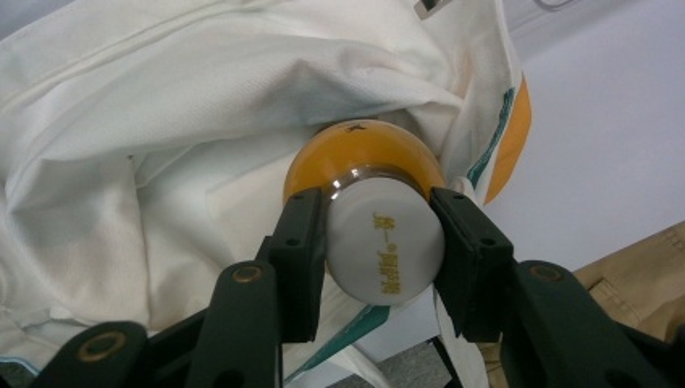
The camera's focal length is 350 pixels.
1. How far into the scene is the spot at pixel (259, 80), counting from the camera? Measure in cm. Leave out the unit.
14.8
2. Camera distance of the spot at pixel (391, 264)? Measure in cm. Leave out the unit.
8.9
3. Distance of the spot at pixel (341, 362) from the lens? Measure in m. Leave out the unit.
0.282
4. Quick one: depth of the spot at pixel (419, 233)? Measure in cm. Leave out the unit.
8.8
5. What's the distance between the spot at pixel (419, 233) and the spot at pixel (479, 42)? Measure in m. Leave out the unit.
0.118
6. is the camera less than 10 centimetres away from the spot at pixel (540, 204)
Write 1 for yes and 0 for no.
0
